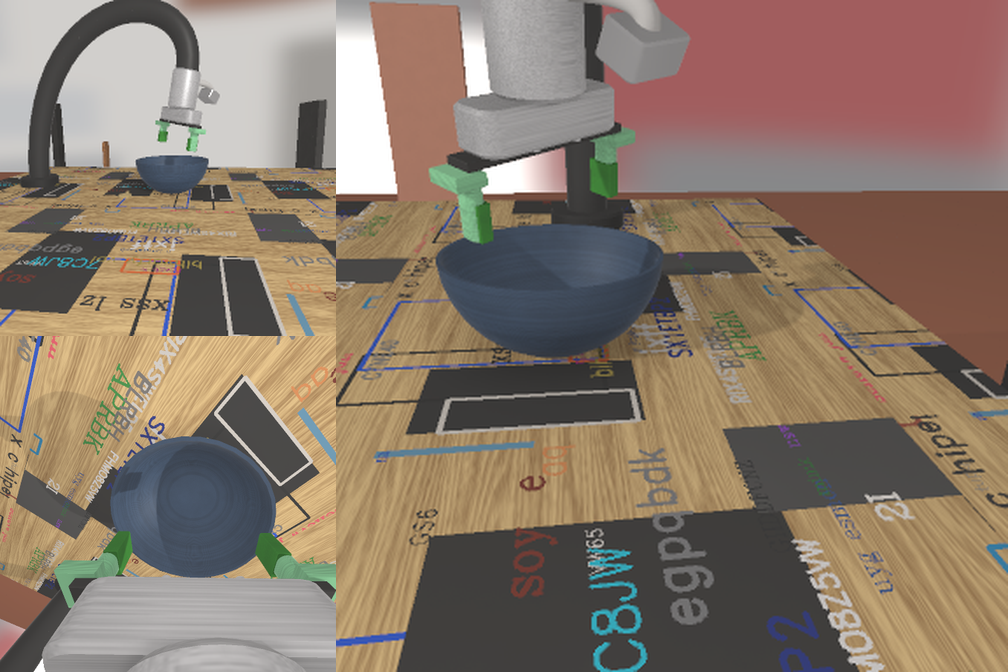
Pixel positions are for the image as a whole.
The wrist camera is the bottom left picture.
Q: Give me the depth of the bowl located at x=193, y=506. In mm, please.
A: 212 millimetres.
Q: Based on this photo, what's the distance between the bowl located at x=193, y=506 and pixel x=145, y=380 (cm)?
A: 14.9 centimetres.
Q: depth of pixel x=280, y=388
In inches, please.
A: 5.5 inches.
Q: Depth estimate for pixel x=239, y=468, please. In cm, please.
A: 14.7 centimetres.
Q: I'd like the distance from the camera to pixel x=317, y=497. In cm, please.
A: 17.4 centimetres.
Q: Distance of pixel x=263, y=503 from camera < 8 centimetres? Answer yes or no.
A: No.
